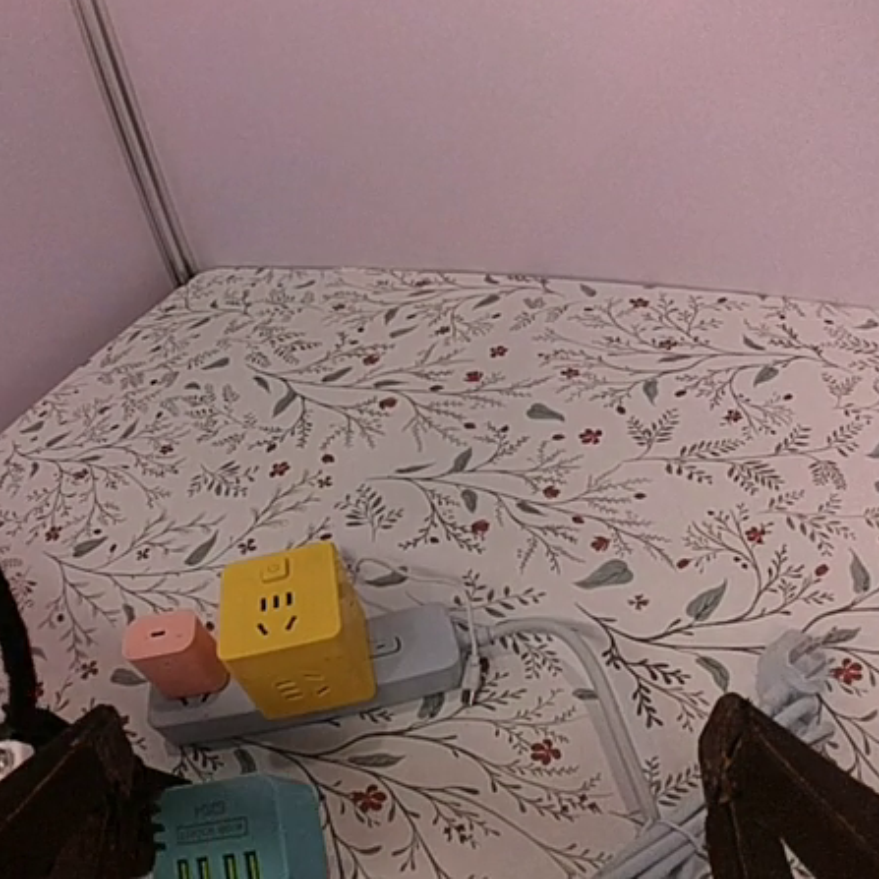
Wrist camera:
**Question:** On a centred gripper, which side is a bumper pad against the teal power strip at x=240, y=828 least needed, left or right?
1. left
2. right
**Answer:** 2. right

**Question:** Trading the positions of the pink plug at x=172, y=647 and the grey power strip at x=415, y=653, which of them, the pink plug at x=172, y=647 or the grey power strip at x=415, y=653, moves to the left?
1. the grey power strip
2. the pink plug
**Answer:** 1. the grey power strip

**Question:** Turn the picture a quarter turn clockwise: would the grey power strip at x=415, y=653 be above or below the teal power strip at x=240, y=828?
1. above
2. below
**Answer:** 2. below

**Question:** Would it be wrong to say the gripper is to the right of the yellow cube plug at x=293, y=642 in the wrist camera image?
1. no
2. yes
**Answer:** 1. no

